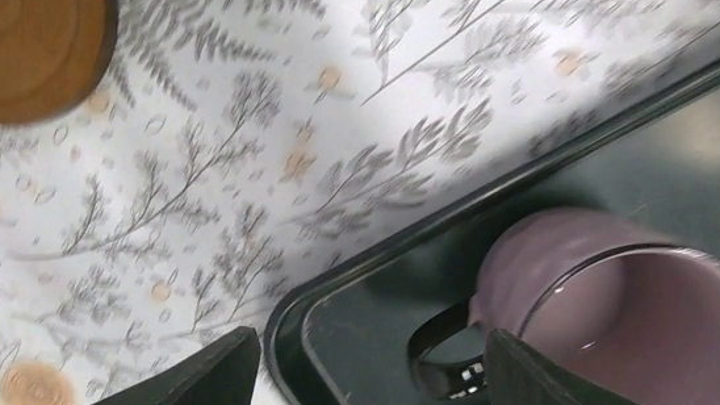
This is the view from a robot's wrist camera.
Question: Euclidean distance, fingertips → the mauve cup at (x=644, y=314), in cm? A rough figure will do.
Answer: Approximately 15 centimeters.

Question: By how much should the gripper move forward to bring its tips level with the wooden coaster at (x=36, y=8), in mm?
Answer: Approximately 138 millimeters.

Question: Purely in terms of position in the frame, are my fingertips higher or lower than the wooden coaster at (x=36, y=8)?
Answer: Lower.

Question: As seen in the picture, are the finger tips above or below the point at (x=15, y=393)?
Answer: Above.

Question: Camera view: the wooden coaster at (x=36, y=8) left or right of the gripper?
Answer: Left.

